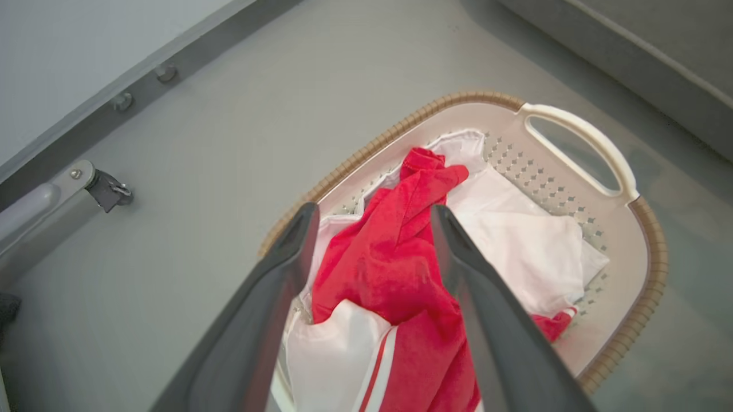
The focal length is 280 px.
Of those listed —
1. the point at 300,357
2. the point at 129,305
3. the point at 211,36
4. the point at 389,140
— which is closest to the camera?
the point at 300,357

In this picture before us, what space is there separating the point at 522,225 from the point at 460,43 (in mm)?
382

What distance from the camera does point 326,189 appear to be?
296 millimetres

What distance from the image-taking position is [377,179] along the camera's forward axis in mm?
335

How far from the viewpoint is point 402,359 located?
0.700ft

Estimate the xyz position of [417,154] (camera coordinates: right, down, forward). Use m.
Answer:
(0.054, -0.067, 0.311)

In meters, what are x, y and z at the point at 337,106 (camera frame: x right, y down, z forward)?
(-0.056, -0.192, 0.495)

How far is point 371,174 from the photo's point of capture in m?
0.328

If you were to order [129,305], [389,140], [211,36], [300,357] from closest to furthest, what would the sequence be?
1. [300,357]
2. [389,140]
3. [129,305]
4. [211,36]

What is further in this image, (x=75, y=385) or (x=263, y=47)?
(x=263, y=47)

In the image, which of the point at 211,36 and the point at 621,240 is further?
the point at 211,36

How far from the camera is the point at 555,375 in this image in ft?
0.198

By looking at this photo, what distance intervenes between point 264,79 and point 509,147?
1.511 ft

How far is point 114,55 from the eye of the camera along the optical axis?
44.3cm

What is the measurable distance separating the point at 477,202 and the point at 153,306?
0.507 metres

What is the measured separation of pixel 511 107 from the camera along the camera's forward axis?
0.913 ft

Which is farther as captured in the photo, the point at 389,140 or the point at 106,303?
the point at 106,303

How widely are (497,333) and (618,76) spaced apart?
483 mm

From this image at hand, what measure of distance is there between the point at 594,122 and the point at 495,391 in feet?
1.757

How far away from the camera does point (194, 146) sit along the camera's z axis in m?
0.500

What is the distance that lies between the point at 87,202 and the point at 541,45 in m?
0.880

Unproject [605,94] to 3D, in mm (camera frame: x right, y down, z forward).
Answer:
(393, -199, 449)

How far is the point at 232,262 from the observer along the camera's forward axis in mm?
429
